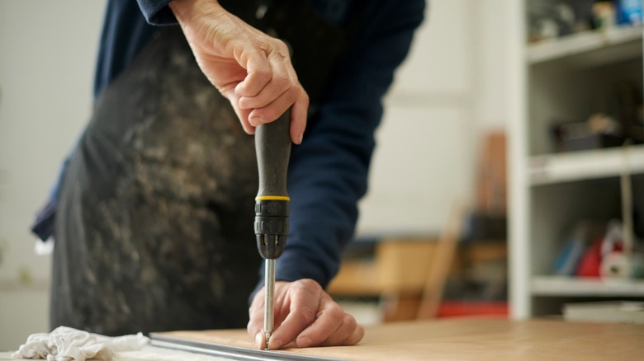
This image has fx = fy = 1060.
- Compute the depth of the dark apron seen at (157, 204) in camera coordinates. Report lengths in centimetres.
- Somewhere near 110.1 cm.
